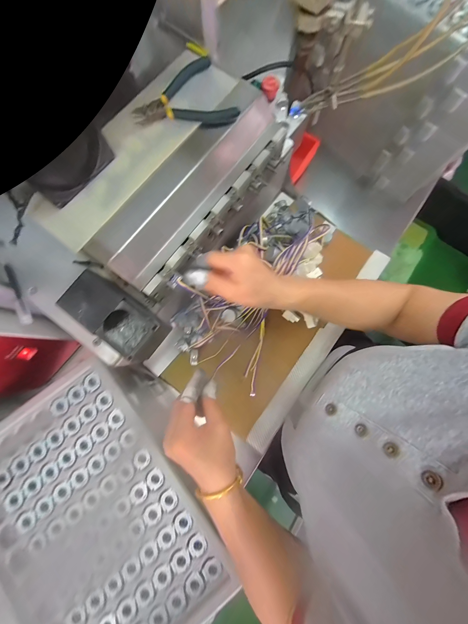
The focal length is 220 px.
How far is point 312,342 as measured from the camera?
42.4 centimetres

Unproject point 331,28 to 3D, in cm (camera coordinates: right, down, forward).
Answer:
(7.9, -23.1, 18.3)

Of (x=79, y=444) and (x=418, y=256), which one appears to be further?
(x=418, y=256)

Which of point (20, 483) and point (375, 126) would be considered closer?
point (20, 483)

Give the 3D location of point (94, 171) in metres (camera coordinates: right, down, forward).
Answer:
(-0.162, -0.163, 0.260)

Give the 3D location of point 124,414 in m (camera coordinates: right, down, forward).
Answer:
(-0.174, 0.162, 0.357)

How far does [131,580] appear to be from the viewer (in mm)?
316

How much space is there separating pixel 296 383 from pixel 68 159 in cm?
45.2

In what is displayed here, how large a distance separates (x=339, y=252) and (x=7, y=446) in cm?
68.7

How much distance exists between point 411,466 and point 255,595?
230 mm

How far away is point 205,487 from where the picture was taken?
0.231 meters

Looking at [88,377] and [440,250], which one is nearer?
[88,377]

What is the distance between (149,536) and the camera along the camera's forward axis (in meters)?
0.325

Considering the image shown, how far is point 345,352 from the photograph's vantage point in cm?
44.3

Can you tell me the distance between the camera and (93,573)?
323 mm

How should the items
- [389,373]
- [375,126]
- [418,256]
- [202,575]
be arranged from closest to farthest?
[389,373] → [202,575] → [375,126] → [418,256]

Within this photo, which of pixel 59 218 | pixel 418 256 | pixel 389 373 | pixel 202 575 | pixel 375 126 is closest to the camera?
pixel 389 373

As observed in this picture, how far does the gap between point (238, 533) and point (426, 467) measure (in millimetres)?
193

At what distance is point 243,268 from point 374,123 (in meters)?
0.482

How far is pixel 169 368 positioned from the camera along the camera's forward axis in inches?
16.19

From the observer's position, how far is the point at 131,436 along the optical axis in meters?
0.351

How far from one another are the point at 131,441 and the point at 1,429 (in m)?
0.208

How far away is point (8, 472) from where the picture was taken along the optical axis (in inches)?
13.42
